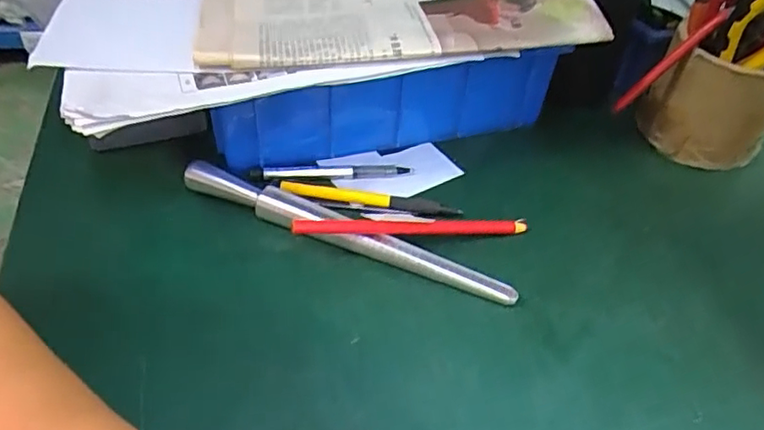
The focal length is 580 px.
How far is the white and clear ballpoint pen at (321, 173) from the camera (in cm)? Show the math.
Edge pixels: (249, 173), (411, 171)
True size across the view ≈ 12.5 cm
Size in the image = √((411 - 249)² + (173 - 171)²) = 162 px
Depth = focal length × true size / size in the image = 580 × 12.5 / 162 = 44.8 cm
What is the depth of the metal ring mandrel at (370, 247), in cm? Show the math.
Edge pixels: (185, 169), (518, 302)
True size across the view ≈ 24.3 cm
Size in the image = √((518 - 185)² + (302 - 169)²) = 359 px
Depth = focal length × true size / size in the image = 580 × 24.3 / 359 = 39.3 cm
